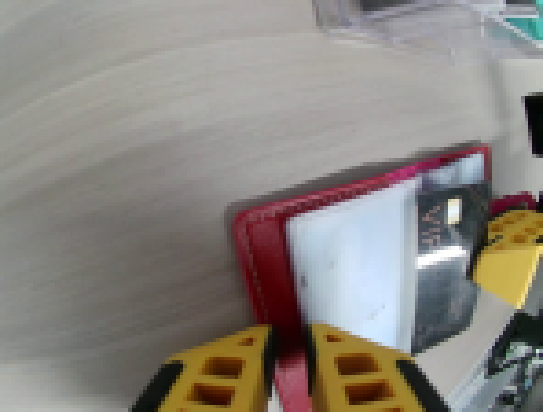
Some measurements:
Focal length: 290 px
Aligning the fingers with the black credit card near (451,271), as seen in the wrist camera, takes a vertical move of 0.3 inches up.
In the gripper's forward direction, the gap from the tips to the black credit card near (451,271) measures 1.0 inches.
